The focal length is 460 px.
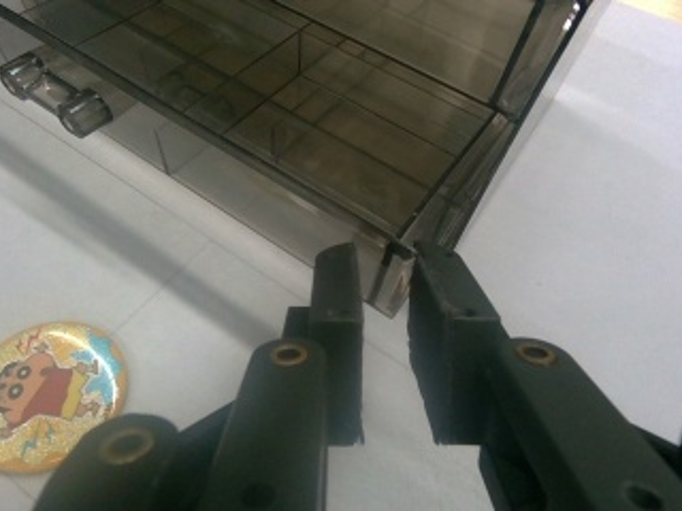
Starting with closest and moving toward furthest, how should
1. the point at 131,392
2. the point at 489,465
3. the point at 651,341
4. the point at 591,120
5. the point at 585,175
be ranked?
the point at 489,465
the point at 131,392
the point at 651,341
the point at 585,175
the point at 591,120

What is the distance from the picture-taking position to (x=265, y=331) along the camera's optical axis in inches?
6.20

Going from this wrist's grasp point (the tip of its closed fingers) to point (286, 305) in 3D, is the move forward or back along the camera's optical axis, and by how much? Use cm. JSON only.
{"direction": "forward", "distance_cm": 5.1}

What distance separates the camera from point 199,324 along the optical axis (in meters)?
0.157

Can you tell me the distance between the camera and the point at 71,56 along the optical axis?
118 mm

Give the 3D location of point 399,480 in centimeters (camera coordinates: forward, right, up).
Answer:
(13.7, 1.7, -6.7)

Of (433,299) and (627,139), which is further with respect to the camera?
(627,139)

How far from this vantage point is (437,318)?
0.078 meters

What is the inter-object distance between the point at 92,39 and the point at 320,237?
0.192 meters

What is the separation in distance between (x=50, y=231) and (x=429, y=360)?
0.503 feet

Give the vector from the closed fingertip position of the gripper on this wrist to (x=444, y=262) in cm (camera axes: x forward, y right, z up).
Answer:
(-2.3, 1.1, 0.5)

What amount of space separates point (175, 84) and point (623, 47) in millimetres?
253

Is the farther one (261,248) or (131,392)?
(261,248)

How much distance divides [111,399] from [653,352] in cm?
18.3

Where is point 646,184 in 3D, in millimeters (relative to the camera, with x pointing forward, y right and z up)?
(211, 141, 33)

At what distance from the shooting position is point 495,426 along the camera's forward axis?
0.072m

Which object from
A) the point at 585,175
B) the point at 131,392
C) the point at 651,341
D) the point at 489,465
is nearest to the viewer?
the point at 489,465

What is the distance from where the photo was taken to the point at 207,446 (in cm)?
6.4

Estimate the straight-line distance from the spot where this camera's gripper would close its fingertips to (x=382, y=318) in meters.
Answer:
0.055

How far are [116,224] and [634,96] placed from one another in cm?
26.3

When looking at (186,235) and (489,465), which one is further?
(186,235)

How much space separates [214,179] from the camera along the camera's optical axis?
0.118 m

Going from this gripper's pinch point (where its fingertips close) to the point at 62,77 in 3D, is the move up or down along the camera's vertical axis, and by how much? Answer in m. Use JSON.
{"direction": "up", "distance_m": 0.054}

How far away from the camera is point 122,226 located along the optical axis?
6.86 inches

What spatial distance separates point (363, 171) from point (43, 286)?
12.5 cm

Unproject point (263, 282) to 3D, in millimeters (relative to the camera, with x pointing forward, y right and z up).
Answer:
(168, -28, -10)

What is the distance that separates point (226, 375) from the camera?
0.487ft
